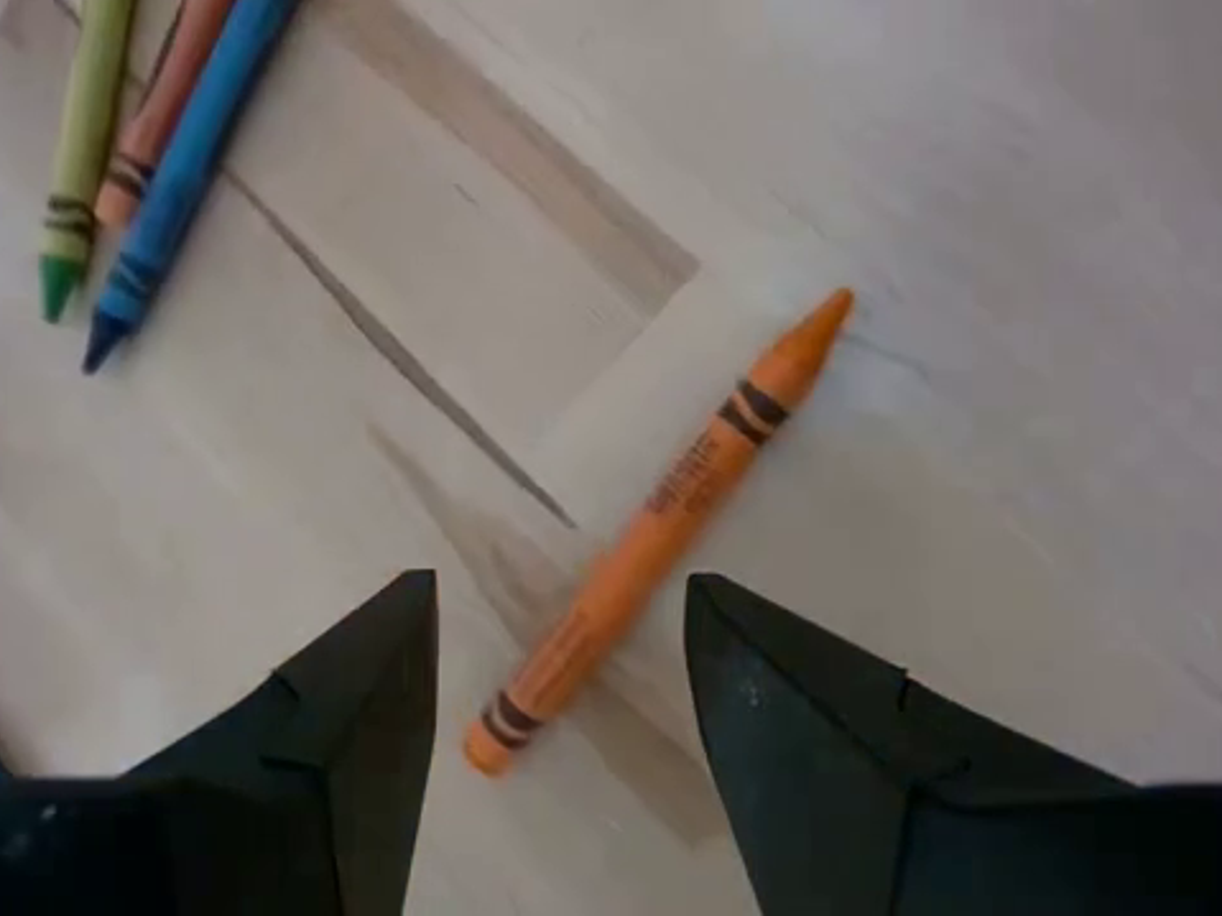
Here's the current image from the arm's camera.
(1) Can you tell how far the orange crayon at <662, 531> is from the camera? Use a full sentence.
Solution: From where the picture was taken, the orange crayon at <662, 531> is about 13 cm away.
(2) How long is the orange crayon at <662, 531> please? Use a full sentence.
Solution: From one end to the other, the orange crayon at <662, 531> is roughly 9 cm.
